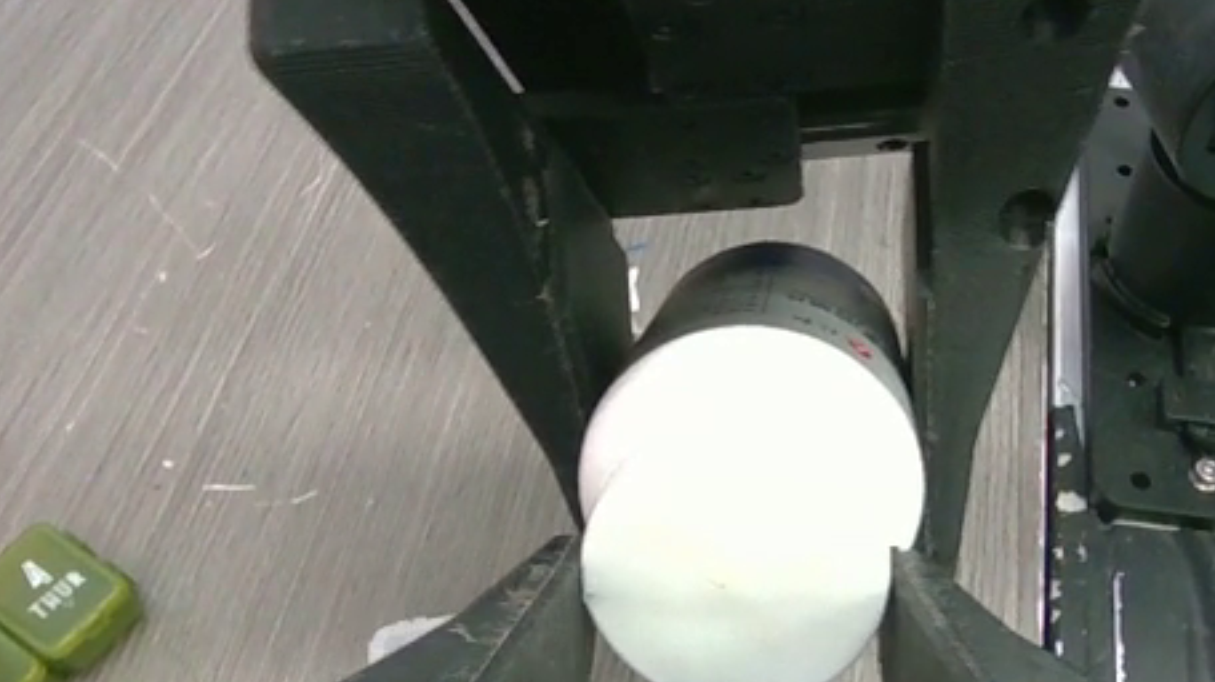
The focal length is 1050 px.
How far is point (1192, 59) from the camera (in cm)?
26.6
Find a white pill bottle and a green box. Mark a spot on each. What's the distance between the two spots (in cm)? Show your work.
White pill bottle: at (750, 459), depth ≈ 12.6 cm
Green box: at (62, 600), depth ≈ 29.5 cm
Gap in the image plane ≈ 20.0 cm
Depth gap = 29.5 - 12.6 = 16.9 cm
Total distance = √(gap in the image plane² + depth gap²) = √(20.0² + 16.9²) = 26.2 cm
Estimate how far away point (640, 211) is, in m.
0.20
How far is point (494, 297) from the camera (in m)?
0.15
